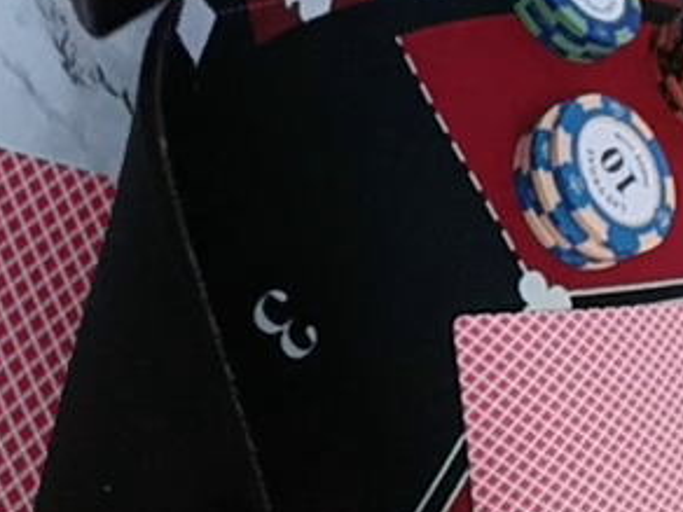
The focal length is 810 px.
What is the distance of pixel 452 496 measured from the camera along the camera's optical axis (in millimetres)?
157

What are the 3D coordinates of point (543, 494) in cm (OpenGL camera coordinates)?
(4.4, -5.1, -16.6)

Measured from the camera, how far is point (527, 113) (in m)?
0.195

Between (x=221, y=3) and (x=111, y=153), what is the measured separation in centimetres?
4.2

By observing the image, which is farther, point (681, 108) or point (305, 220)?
point (681, 108)

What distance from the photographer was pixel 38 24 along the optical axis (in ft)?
0.484

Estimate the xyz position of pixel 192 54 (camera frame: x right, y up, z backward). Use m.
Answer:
(-0.030, 0.040, -0.157)

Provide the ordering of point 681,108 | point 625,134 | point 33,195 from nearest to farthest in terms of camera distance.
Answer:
point 33,195, point 625,134, point 681,108

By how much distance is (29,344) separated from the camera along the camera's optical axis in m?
0.131

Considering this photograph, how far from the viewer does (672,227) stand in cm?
21.0

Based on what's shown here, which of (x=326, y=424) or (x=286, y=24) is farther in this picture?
(x=286, y=24)

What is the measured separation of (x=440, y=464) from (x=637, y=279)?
76 millimetres

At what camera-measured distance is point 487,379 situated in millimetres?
168

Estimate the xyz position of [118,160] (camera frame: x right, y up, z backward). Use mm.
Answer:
(-42, 18, -148)

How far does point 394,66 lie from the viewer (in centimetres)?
18.1

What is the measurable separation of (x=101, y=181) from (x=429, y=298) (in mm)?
70

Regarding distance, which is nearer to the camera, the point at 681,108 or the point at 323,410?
the point at 323,410

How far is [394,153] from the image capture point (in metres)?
0.173

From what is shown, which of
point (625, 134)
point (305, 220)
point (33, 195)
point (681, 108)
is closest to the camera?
point (33, 195)

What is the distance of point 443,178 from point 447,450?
0.193 feet

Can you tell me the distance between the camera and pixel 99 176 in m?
0.145

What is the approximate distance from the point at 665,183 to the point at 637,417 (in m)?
0.057

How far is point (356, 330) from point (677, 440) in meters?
0.093
